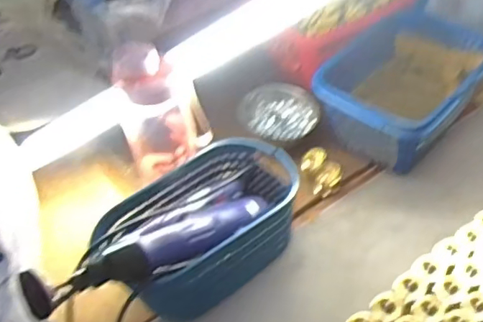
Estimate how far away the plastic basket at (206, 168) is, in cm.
62.1
